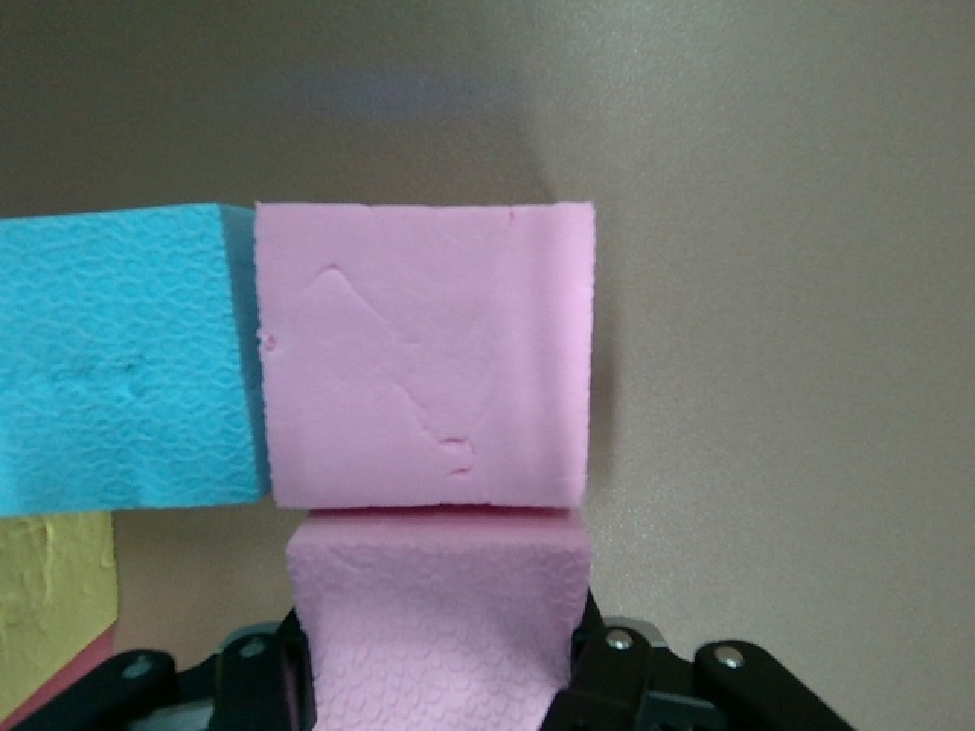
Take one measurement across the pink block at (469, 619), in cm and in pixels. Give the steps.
Real span ≈ 5.7 cm
Endpoints: (299, 619), (579, 619)
Apparent span = 579 - 299 = 280 px
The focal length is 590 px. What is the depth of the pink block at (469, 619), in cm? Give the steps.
Distance from the camera = focal length × real span / apparent span = 590 × 5.7 / 280 = 12.0 cm
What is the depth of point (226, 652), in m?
0.111
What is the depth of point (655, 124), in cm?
16.3
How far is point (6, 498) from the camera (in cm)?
11.8
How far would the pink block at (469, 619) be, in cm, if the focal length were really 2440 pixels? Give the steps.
Distance from the camera = focal length × real span / apparent span = 2440 × 5.7 / 280 = 49.7 cm
